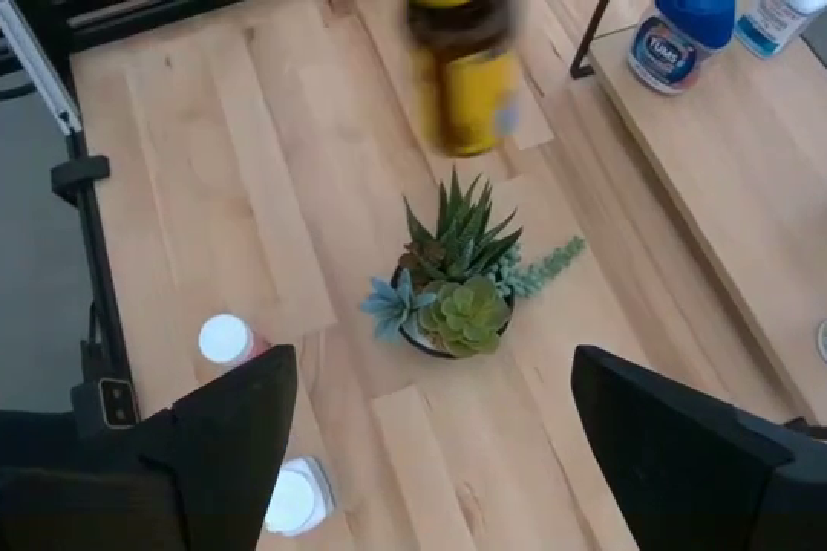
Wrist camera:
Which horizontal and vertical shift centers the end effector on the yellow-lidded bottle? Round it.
right: 3 cm; up: 9 cm
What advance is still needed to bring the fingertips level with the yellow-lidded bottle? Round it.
about 21 cm
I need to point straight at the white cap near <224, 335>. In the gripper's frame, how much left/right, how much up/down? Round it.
left: 14 cm; down: 12 cm
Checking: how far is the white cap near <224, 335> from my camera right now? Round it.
about 39 cm
